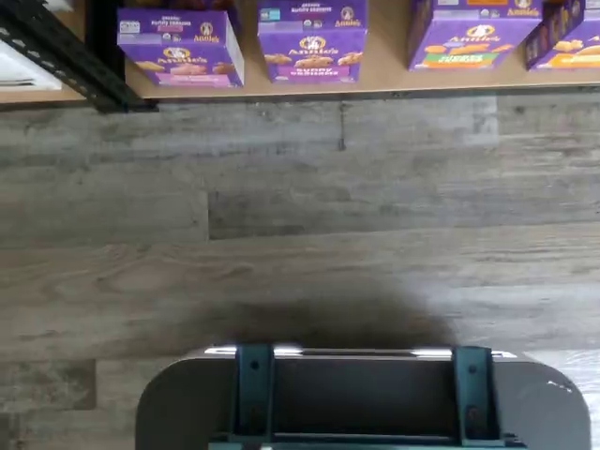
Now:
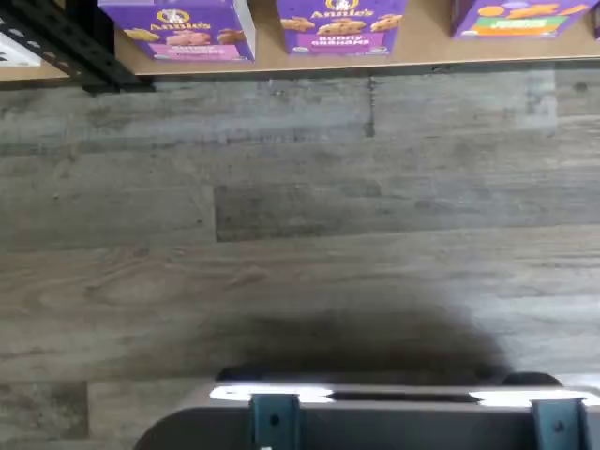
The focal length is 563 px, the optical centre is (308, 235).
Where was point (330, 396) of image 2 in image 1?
[300, 353]
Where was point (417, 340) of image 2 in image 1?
[381, 324]
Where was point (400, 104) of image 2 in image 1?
[367, 123]
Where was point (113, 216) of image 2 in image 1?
[121, 217]
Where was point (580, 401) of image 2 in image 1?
[489, 351]
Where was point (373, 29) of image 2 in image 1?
[340, 63]
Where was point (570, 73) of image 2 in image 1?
[510, 99]
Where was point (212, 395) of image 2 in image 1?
[206, 351]
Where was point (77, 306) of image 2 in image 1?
[88, 294]
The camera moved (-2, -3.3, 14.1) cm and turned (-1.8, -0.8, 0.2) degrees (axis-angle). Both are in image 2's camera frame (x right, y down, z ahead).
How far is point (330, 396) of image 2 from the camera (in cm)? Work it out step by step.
Same point in image 1: (300, 353)
Lens distortion: small
With the camera's turn undone = (300, 353) rotated by (1.8, 0.8, -0.2) degrees = (308, 335)
Shift in y = 335 - 396 = -61 px
Pixels from centre = 335 - 235 = 100 px
Depth = (focal length × move down - pixels from centre × move ahead) / shift = (563 × (-3.3) - 100 × 14.1) / (-61) = (-1857.9 - 1410) / (-61) = -3267.9 / (-61) = 53.6 cm
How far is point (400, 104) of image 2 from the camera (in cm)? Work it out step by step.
Same point in image 1: (367, 123)
Lens distortion: small
With the camera's turn undone = (367, 123) rotated by (1.8, 0.8, -0.2) degrees = (375, 104)
Shift in x = 375 - 400 = -25 px
Pixels from centre = 375 - 308 = 67 px
Depth = (focal length × move right - pixels from centre × move ahead) / shift = (563 × (-2) - 67 × 14.1) / (-25) = (-1126 - 944.7) / (-25) = -2070.7 / (-25) = 82.8 cm
